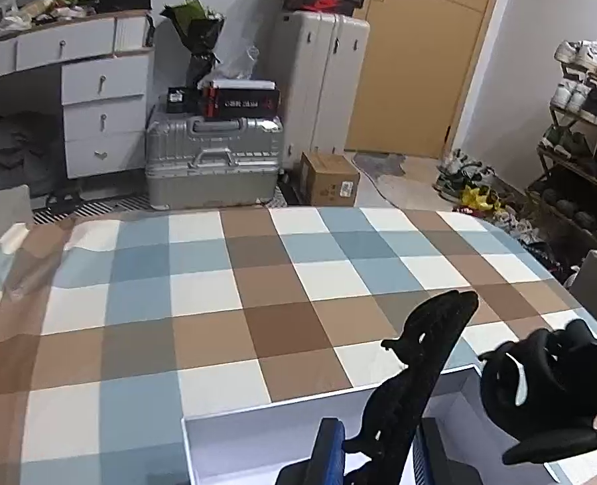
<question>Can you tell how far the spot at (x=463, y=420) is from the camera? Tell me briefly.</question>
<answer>About 23.4 cm from the camera.</answer>
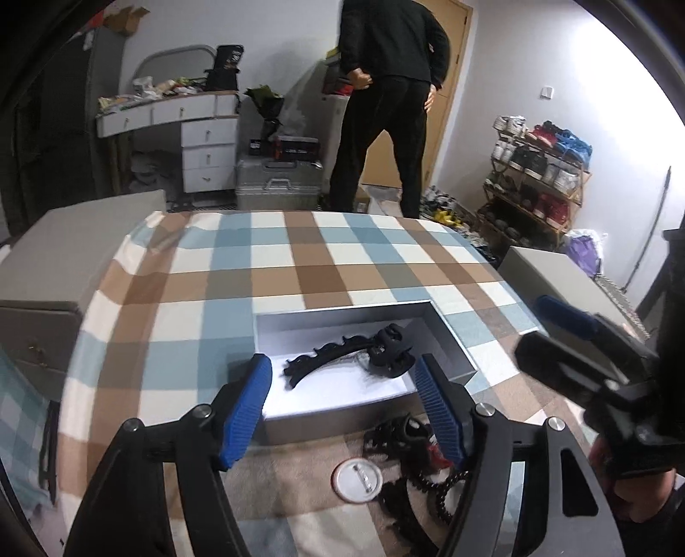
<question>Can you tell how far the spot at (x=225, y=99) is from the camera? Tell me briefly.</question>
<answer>About 108.2 cm from the camera.</answer>
